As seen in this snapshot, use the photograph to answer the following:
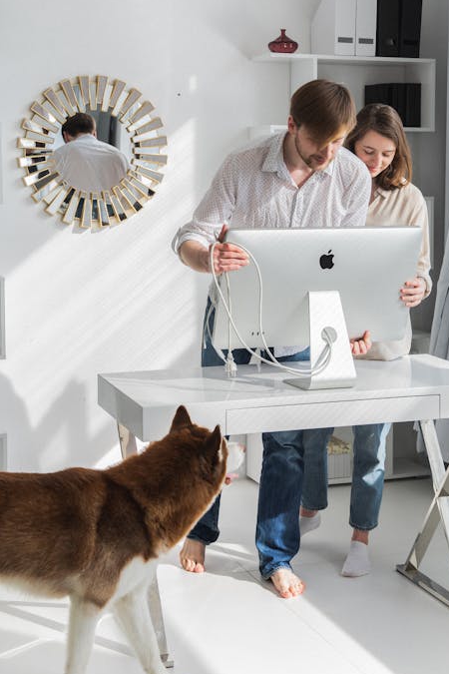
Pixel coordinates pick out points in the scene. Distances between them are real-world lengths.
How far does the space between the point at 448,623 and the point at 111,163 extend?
2.13 metres

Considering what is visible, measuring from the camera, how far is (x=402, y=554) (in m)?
3.24

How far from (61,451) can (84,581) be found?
1.93 metres

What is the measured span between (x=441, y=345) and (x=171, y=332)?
1.08 metres

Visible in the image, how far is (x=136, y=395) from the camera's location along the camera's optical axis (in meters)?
2.41

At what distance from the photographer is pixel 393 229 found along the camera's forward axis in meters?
2.44

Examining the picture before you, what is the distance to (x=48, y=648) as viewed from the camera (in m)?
2.56

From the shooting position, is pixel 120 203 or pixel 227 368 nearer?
pixel 227 368

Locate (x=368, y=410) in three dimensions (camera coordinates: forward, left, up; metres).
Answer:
(2.50, -0.37, -0.19)

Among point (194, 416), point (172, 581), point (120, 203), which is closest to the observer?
point (194, 416)

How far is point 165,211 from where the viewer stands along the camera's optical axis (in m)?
3.93

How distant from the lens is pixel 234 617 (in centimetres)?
276

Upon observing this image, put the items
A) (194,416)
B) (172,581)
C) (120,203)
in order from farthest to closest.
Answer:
(120,203)
(172,581)
(194,416)

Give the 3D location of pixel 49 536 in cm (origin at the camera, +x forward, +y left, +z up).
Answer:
(199, 35, -40)

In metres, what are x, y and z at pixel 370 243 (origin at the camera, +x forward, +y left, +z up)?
(2.42, -0.36, 0.23)

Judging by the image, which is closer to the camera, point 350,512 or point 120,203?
point 350,512

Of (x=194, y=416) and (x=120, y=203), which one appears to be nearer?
(x=194, y=416)

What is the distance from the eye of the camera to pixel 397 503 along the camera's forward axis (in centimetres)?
380

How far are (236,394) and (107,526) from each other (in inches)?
21.2

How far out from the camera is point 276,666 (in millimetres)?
2460

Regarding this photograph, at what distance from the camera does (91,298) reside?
153 inches

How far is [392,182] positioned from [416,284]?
65 cm

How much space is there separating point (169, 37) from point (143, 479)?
230 centimetres
